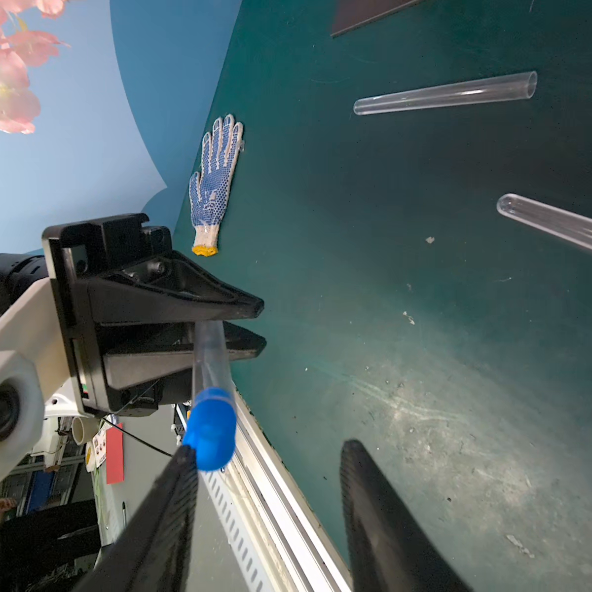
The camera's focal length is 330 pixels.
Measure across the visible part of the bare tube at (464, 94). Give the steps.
Physical span ≈ 14.9 cm
Endpoints: (353, 111), (536, 84)
Span in the image = sqrt((536 - 353)^2 + (111 - 84)^2) = 185 px
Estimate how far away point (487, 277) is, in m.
0.228
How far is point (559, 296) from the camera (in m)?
0.198
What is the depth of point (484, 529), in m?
0.211
